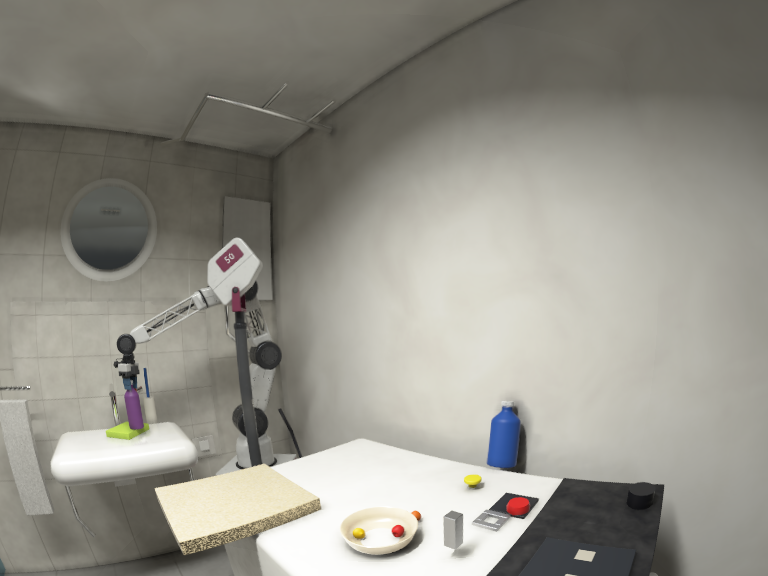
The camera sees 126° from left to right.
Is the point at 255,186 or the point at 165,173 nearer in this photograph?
the point at 165,173

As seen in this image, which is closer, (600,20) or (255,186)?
(600,20)

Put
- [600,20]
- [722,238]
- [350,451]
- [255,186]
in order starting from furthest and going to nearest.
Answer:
[255,186] > [350,451] > [600,20] > [722,238]

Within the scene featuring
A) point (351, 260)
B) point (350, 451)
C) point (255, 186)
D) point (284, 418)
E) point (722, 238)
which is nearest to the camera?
point (722, 238)

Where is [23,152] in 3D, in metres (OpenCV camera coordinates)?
(-2.015, -0.757, 1.084)

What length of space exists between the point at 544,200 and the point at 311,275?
1318 millimetres

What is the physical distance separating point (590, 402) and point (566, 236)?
517mm

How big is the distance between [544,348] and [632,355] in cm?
28.8

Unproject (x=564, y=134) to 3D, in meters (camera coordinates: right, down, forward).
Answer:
(0.584, -0.496, 0.949)

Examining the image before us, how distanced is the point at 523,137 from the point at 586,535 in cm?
116.9

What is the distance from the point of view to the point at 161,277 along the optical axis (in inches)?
67.57

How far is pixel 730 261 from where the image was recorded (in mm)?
602

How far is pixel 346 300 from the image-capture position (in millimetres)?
1708

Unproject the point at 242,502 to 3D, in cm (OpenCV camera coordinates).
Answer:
(-38.4, 58.1, 76.8)

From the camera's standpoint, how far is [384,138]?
1.53 meters

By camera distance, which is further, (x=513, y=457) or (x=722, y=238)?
(x=513, y=457)

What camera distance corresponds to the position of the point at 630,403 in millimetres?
805

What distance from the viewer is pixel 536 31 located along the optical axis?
967 mm

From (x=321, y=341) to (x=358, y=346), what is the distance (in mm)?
308

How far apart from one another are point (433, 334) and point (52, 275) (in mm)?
1952

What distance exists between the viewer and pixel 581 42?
855 millimetres

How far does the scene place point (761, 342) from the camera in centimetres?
52.5

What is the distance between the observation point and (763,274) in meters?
0.53
